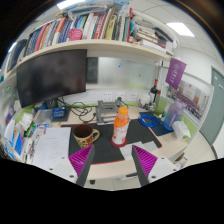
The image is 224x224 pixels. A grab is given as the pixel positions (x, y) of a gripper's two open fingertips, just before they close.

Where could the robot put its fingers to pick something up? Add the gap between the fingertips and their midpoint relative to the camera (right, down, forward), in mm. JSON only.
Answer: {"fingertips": [[112, 114], [132, 115]], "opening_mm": 81, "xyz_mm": [40, 13, 351]}

